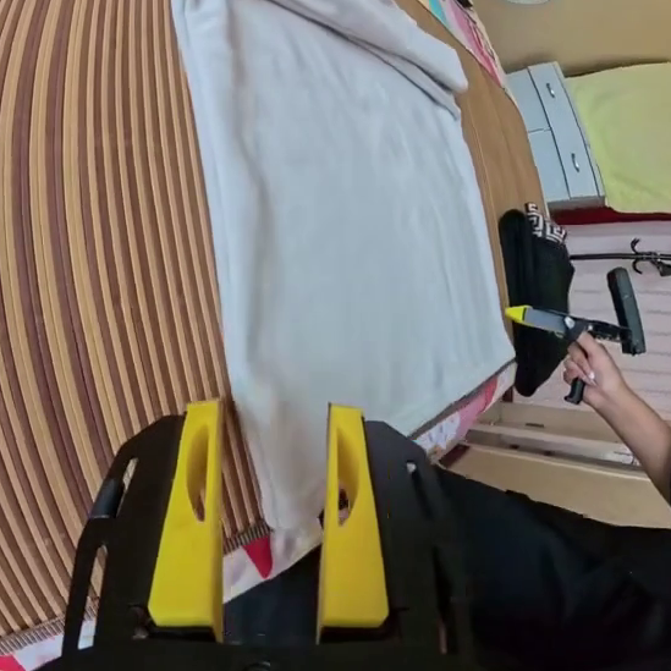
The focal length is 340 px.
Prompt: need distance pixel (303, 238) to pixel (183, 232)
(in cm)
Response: Around 7.2 cm

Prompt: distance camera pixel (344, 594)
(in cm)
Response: Around 5.7 cm

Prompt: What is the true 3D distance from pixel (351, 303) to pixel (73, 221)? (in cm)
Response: Around 16.2 cm

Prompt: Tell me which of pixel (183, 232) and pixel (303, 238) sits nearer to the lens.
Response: Pixel (183, 232)

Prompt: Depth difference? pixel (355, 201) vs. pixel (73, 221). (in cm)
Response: Around 12.9 cm

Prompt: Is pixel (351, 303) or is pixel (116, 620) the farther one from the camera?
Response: Pixel (351, 303)

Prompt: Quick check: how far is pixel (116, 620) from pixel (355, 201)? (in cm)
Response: Around 25.5 cm

